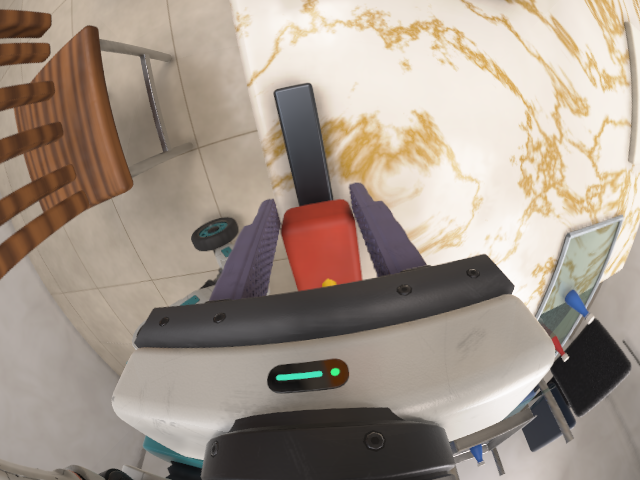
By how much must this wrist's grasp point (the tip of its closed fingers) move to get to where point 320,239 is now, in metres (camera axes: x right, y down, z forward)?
(0.005, 0.029, -0.010)

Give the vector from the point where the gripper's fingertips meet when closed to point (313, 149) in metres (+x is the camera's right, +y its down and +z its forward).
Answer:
(-0.001, -0.052, 0.012)

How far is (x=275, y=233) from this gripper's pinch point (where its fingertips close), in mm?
43

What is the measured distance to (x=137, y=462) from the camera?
5.085 feet

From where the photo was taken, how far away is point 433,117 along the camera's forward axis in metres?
0.22

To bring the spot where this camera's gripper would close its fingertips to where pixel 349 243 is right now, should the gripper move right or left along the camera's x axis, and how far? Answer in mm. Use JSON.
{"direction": "right", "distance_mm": 28}

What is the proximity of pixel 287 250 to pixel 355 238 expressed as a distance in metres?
0.06

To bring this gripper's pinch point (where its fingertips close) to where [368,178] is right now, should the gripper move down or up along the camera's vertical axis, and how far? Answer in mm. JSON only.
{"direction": "up", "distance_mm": 34}

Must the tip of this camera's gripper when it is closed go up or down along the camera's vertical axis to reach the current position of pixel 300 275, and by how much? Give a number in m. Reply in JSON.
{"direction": "down", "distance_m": 0.059}

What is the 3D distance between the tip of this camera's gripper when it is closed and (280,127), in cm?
8.7

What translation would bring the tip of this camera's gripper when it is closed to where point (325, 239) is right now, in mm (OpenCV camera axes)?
(9, 29, -10)

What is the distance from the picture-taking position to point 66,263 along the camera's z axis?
1.19 meters

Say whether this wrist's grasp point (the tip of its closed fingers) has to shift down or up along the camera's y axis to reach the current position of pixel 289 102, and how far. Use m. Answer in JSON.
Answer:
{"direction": "up", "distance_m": 0.089}

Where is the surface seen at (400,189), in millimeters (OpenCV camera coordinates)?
(86, -54, 260)

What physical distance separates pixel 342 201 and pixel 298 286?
83 millimetres

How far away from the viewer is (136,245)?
1.14 metres

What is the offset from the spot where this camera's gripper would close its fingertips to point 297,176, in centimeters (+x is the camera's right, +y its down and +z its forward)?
(-1.6, -3.0, 2.4)

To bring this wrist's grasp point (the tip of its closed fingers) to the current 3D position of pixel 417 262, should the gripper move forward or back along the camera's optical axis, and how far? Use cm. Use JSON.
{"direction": "back", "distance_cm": 10.8}

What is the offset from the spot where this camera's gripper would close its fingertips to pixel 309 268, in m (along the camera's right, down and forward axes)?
(-0.004, 0.053, 0.003)

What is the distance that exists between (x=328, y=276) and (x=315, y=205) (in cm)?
6.2
